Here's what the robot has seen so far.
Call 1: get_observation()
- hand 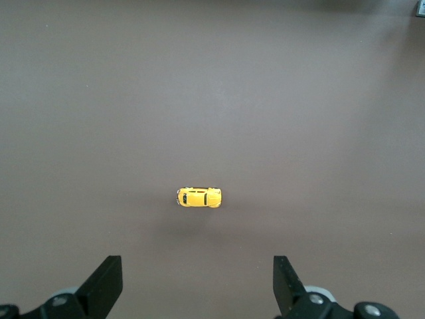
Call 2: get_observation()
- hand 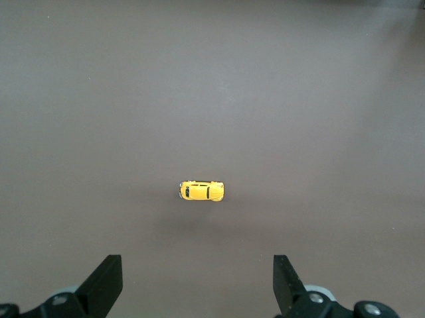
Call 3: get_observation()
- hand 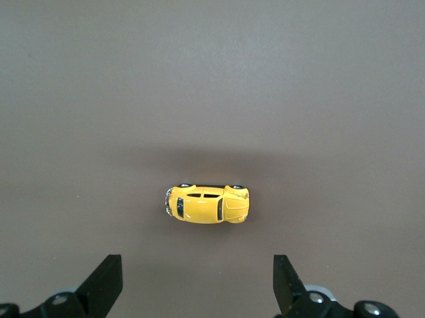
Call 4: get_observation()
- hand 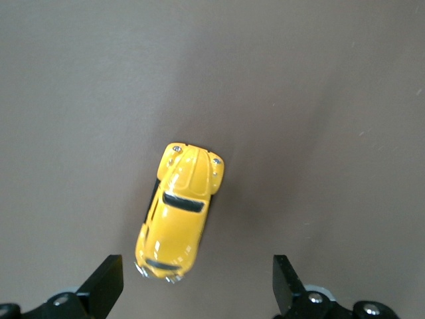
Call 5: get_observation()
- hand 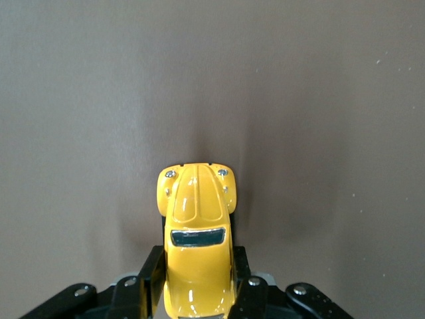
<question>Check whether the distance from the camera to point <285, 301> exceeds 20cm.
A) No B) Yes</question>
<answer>A)</answer>
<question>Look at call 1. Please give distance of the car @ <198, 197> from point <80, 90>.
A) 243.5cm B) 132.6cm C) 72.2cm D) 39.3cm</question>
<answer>D)</answer>
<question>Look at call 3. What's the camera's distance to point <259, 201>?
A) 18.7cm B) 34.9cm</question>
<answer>B)</answer>
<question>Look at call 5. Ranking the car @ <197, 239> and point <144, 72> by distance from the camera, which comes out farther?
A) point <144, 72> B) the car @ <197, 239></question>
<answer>A)</answer>
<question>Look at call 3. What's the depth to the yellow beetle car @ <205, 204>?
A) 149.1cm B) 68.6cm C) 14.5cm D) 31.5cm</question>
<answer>D)</answer>
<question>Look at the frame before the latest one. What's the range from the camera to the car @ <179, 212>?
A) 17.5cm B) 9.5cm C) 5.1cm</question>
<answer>A)</answer>
